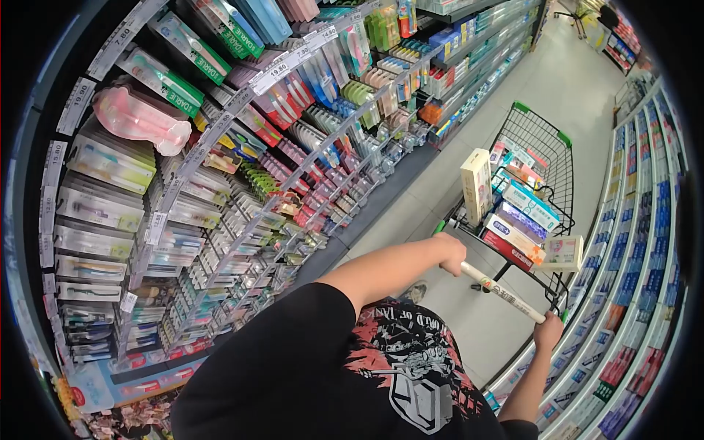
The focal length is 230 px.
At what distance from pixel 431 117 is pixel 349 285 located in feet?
3.633

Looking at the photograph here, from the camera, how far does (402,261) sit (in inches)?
14.91

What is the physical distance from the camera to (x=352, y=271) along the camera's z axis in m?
0.339

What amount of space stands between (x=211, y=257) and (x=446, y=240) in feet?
2.510

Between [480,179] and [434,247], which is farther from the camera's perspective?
[480,179]

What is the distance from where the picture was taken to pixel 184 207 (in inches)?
18.66

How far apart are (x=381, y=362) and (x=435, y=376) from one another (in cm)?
9.3

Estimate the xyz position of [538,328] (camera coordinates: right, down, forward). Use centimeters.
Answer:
(50.4, 26.9, 40.3)

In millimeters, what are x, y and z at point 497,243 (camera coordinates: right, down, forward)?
(440, 44, 575)

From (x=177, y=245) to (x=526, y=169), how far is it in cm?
141.7

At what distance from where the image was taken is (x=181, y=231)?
0.533 metres

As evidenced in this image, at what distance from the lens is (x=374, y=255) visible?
14.45 inches

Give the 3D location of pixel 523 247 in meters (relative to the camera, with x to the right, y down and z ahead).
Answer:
(0.512, 0.058, 0.525)

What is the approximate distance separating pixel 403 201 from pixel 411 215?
0.110 metres

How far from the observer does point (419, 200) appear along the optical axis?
54.83 inches

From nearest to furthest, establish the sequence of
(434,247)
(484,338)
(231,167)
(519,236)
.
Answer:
(434,247)
(519,236)
(231,167)
(484,338)

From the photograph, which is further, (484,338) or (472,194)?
(484,338)

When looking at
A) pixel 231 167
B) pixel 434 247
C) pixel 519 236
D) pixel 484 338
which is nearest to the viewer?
pixel 434 247

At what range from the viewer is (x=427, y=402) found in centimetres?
20.8

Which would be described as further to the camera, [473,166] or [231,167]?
[231,167]

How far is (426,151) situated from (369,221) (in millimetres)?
581

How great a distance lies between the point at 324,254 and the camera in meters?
1.276

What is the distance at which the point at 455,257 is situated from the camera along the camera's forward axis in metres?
0.479
